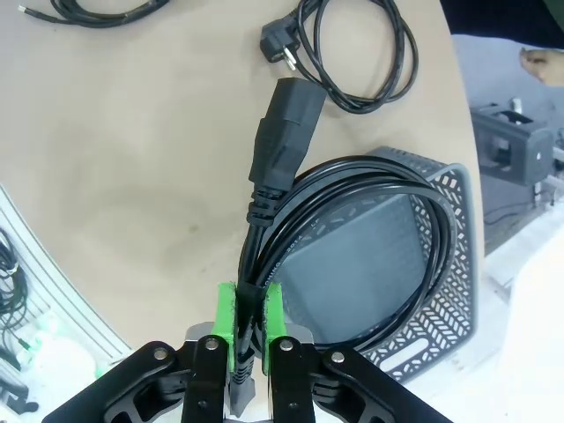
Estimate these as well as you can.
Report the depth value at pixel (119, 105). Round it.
29 cm
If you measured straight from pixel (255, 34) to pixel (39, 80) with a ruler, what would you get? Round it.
24 cm
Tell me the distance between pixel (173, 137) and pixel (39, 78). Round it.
18 cm
